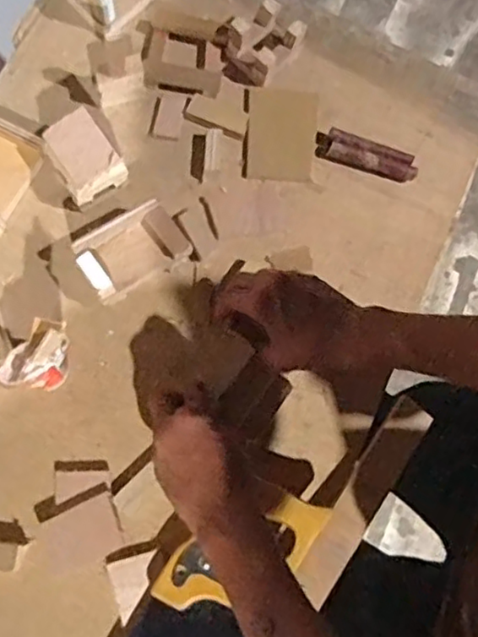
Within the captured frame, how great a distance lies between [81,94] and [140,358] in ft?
1.004

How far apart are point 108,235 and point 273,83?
10.86 inches

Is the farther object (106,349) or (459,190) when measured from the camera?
(459,190)

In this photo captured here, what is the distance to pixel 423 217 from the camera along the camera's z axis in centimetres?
69.6

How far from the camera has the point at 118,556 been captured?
0.584m

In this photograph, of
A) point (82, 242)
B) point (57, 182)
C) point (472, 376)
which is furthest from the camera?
point (57, 182)

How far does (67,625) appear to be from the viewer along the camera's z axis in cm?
57.1

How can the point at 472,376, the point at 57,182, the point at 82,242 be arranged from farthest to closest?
1. the point at 57,182
2. the point at 82,242
3. the point at 472,376

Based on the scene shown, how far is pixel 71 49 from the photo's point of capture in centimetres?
69.6

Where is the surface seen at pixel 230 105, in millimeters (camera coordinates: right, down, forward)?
(-9, -240, 695)

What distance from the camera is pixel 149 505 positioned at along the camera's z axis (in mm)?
596

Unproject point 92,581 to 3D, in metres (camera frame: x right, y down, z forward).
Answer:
(-0.132, 0.236, 0.578)

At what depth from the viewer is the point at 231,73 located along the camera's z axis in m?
0.711

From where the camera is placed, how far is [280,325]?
0.555 m

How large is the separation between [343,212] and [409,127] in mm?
132

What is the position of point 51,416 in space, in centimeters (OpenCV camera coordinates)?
(-18.2, 9.5, 61.0)

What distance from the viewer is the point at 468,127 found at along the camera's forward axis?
28.36 inches

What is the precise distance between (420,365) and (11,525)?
0.389 metres

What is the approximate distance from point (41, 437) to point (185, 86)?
40.1 centimetres

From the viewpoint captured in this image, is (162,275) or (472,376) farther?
(162,275)

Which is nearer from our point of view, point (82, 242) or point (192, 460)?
point (192, 460)

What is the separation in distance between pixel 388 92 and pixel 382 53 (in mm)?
56

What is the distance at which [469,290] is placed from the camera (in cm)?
152.3
